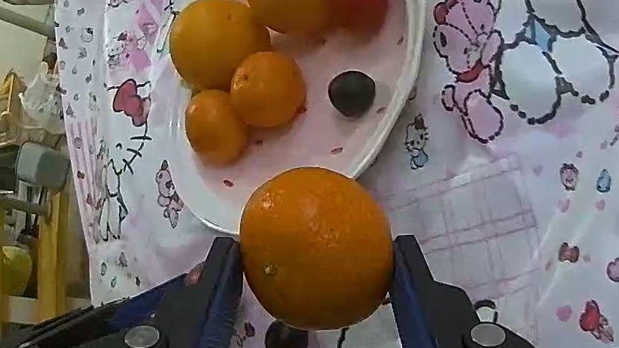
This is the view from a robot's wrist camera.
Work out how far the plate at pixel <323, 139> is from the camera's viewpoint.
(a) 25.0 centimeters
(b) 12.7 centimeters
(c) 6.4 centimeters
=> a
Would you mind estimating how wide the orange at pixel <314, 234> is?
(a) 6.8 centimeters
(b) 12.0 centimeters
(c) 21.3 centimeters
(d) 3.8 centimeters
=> d
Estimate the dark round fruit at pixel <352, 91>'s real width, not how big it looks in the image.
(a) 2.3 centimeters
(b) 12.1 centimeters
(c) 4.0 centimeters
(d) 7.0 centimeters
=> a
